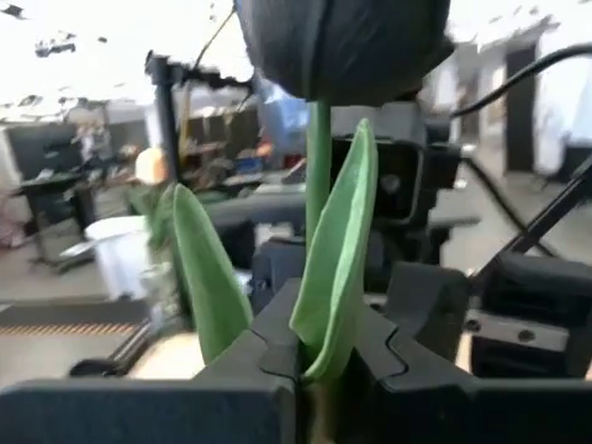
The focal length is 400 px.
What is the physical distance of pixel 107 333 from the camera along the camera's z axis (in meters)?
2.499

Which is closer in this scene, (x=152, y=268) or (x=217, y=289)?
(x=217, y=289)

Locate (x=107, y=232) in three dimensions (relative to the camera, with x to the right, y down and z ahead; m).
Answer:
(-1.393, 0.077, 2.875)

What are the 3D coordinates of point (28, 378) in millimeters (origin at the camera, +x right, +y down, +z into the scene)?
(-1464, 855, 2083)

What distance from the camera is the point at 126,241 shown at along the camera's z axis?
112.90 inches

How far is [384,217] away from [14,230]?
599.5 centimetres

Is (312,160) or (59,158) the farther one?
(59,158)

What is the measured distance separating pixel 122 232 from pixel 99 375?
2528 mm

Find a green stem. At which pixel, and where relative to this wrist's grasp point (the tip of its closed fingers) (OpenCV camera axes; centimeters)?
[317,160], offset (0.1, -3.5, -1.2)

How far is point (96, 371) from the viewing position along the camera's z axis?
534mm

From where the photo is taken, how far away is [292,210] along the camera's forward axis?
0.969 m

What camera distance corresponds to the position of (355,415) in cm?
7.0

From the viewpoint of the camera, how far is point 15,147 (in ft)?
11.787

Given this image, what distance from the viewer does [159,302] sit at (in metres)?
0.589

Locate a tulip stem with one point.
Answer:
[317,185]

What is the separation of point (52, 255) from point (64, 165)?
0.971m

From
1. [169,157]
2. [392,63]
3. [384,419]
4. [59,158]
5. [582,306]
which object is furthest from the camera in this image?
[59,158]

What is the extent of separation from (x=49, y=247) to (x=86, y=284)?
1.280 m

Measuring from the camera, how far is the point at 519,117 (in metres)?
4.462
